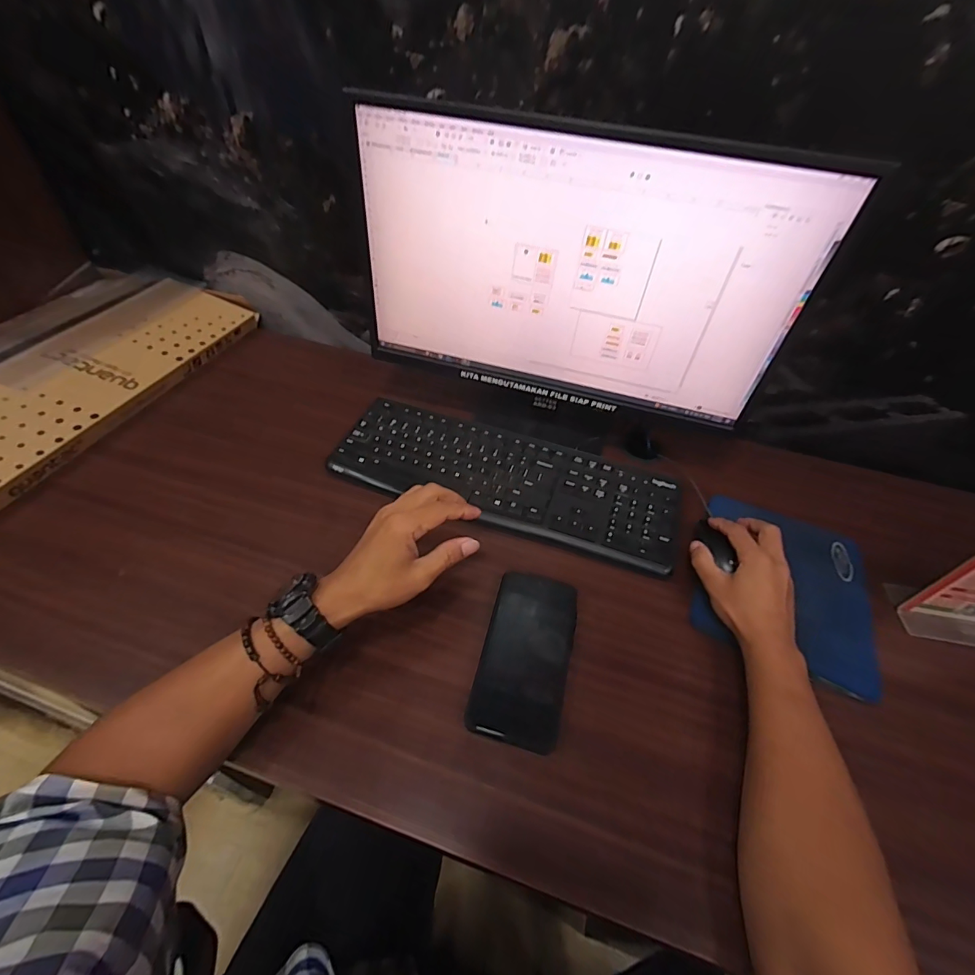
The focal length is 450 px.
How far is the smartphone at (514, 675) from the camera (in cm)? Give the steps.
Opposite edges: (548, 578), (506, 744)
Real size across the line of sight ≈ 16.3 cm
Size in the image = √((548 - 506)² + (744 - 578)²) = 171 px
Depth = focal length · real size / size in the image = 450 · 16.3 / 171 = 42.9 cm
